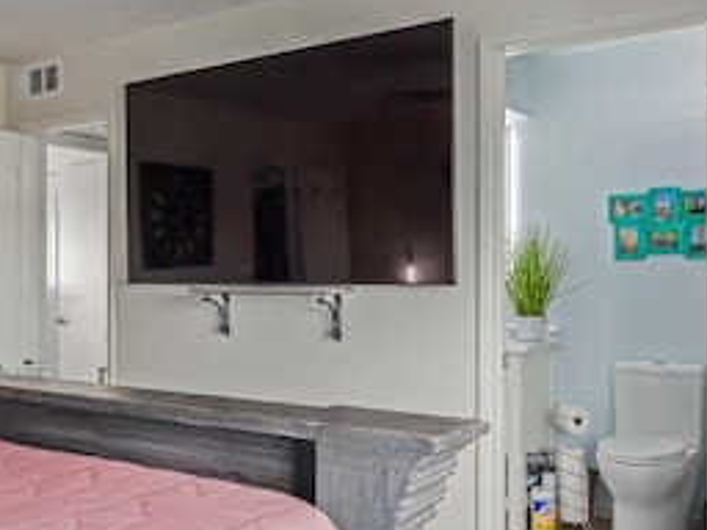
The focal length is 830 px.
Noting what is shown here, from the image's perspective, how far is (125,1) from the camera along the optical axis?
3417 mm

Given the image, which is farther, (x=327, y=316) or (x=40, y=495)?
(x=327, y=316)

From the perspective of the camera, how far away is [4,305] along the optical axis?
417 cm

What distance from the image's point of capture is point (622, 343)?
4391mm

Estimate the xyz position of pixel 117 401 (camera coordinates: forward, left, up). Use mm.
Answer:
(1718, 504, -290)

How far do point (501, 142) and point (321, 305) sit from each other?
94 centimetres

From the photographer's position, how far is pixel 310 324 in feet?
11.1

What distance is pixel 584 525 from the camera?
418cm

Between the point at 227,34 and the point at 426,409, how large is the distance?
1.81 metres

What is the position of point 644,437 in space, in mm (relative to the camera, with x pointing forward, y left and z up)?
(4006, -1317, -796)

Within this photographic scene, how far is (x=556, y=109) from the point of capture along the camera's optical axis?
460cm

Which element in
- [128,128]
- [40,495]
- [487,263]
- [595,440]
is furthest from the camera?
[595,440]

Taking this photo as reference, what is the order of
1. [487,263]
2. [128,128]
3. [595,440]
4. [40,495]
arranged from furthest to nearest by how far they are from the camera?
[595,440] > [128,128] > [487,263] > [40,495]

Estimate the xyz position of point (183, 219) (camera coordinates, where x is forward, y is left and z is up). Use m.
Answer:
(3.52, 0.74, 0.19)

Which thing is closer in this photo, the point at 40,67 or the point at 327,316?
the point at 327,316

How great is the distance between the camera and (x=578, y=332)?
177 inches

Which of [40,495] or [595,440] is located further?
[595,440]

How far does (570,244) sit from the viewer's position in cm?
456

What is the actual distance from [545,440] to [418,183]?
1.98 m

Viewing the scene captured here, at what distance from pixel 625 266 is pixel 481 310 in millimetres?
1668

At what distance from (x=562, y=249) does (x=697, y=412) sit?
1.03 meters

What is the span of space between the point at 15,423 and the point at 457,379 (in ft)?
5.29

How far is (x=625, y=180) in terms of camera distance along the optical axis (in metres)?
4.41
